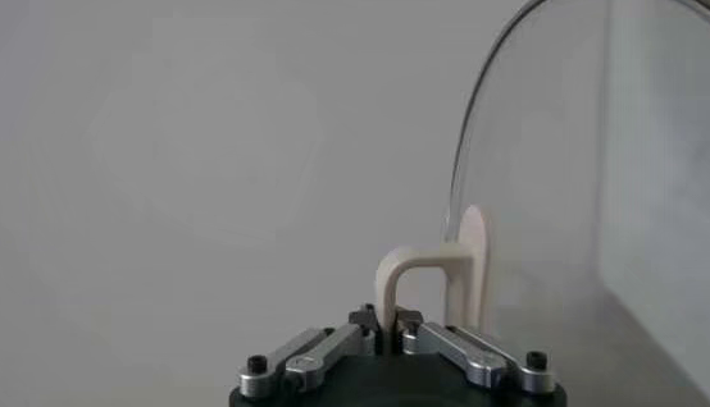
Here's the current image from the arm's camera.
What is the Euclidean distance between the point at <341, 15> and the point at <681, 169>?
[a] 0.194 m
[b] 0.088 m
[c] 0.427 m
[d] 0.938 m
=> c
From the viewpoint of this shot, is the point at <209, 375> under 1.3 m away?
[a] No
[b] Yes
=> b
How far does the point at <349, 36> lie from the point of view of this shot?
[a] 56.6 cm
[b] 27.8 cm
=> a
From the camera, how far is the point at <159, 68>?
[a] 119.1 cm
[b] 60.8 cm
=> b
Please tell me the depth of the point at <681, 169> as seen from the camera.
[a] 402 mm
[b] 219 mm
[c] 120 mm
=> a
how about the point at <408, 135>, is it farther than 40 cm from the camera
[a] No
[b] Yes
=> b
